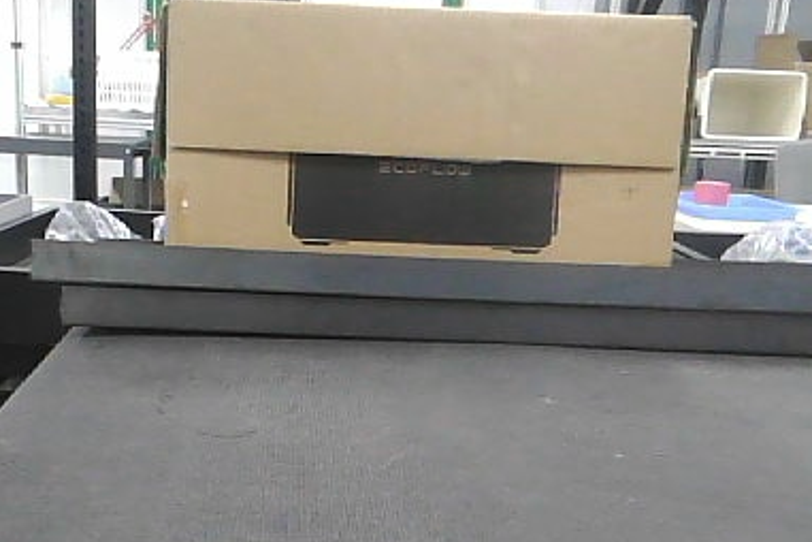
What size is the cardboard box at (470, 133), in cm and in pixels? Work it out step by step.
Real size ~ 46.2 cm
Endpoints: (165, 121), (679, 142)
Size in pixels = sqrt((679 - 165)**2 + (142 - 121)**2) = 514 px
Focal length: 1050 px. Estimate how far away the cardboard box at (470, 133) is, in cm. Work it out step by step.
Distance = focal length * real size / size in pixels = 1050 * 46.2 / 514 = 94.4 cm
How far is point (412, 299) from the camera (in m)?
0.958
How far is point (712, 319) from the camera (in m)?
0.951
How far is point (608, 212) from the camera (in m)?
0.960
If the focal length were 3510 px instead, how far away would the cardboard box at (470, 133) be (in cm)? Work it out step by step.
Distance = focal length * real size / size in pixels = 3510 * 46.2 / 514 = 315.5 cm
